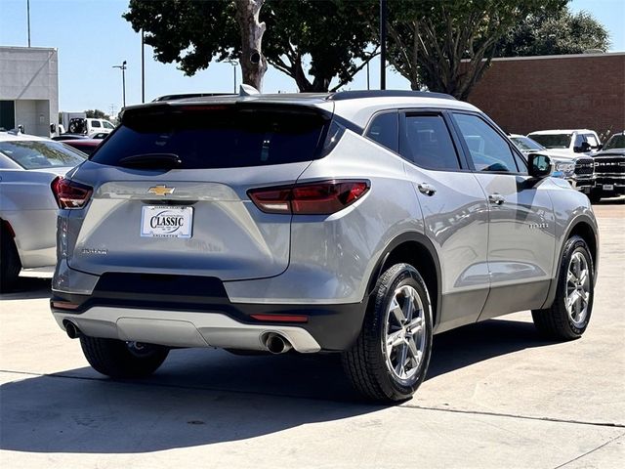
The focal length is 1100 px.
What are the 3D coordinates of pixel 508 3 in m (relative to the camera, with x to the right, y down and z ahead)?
(7.09, -8.37, 39.84)

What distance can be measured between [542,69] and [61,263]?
157ft

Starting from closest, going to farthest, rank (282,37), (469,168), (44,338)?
1. (469,168)
2. (44,338)
3. (282,37)

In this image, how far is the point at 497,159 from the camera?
783 cm

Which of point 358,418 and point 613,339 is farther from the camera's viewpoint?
point 613,339

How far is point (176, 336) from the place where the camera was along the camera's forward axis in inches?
236

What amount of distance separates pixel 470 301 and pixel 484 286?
0.19 m

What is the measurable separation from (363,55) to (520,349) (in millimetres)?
43094

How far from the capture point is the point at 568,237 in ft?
27.8

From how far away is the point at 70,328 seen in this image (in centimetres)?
643

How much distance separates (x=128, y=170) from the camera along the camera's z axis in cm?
626

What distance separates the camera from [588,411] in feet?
20.4

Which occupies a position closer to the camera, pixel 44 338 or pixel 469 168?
pixel 469 168

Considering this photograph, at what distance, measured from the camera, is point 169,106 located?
251 inches

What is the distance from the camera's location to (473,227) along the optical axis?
711cm

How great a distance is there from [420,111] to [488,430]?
2260 mm

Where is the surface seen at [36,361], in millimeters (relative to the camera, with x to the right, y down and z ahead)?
(-1965, 901, 7832)

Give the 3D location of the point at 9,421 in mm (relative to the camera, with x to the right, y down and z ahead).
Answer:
(-1683, 1038, 6105)

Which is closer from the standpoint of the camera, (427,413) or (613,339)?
(427,413)

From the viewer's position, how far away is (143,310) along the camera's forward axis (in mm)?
5961

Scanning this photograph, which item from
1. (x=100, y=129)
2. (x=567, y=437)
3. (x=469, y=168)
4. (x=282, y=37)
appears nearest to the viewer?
(x=567, y=437)

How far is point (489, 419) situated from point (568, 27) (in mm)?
69961

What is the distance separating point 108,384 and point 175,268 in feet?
4.86
